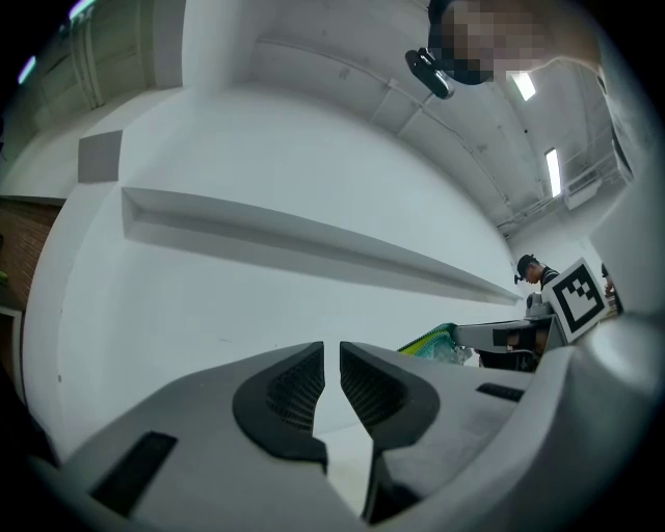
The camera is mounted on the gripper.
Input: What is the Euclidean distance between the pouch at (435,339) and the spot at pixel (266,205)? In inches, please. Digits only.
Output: 22.9
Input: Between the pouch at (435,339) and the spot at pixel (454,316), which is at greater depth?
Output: spot at pixel (454,316)
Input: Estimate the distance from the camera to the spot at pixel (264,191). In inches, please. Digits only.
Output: 20.4
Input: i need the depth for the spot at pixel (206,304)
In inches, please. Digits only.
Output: 18.0
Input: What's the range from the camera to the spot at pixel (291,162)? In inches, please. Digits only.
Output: 24.8
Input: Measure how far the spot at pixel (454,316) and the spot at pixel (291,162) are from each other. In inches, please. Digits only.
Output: 56.2
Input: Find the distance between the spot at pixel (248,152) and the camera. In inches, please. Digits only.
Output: 22.1
